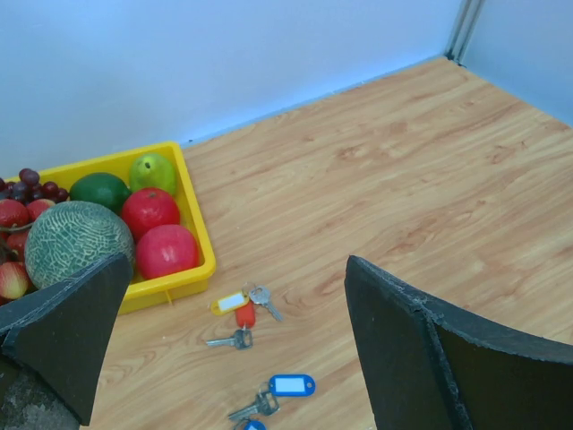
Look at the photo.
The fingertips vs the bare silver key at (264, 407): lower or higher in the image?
Higher
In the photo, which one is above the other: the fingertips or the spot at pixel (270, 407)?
The fingertips
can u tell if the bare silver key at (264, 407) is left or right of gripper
Right
